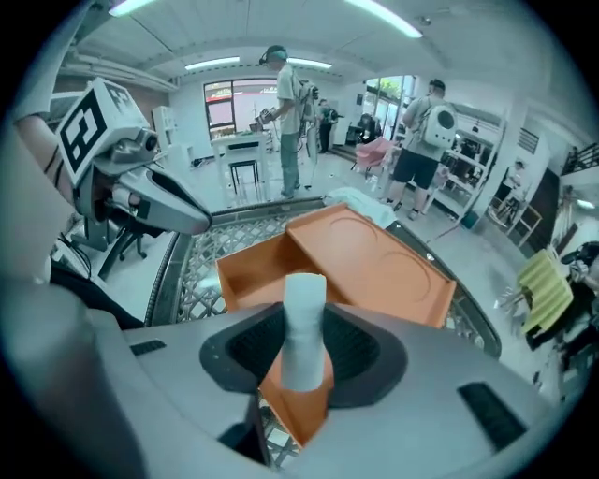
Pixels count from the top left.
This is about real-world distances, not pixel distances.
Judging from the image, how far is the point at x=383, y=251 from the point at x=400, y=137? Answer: 12.0 feet.
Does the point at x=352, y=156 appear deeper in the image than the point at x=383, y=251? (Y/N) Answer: Y.
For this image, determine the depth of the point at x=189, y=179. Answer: 8.4 feet.
